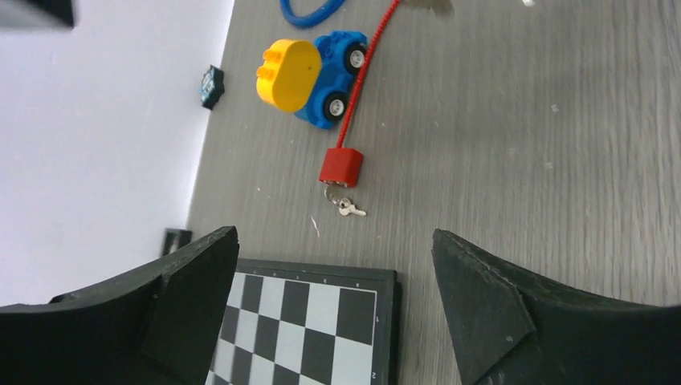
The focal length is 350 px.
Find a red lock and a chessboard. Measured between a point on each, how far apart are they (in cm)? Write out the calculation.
Red lock: at (341, 164), depth ~ 29.9 cm
Chessboard: at (311, 328), depth ~ 27.7 cm
Difference across the image ~ 13.5 cm
Depth difference = 29.9 - 27.7 = 2.2 cm
Total distance = sqrt(difference across the image**2 + depth difference**2) = sqrt(13.5**2 + 2.2**2) = 13.7 cm
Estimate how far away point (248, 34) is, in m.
0.558
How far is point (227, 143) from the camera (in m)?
0.524
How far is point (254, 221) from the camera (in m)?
0.415
